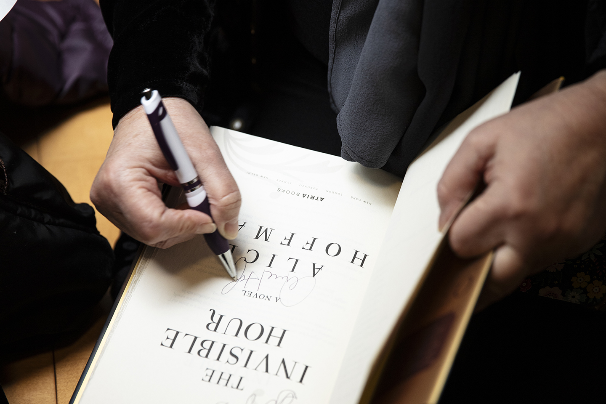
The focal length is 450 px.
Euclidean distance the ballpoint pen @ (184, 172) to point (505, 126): 7.4 inches
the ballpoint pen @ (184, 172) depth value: 11.2 inches
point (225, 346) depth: 11.2 inches
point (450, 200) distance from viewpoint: 9.0 inches
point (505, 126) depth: 8.7 inches
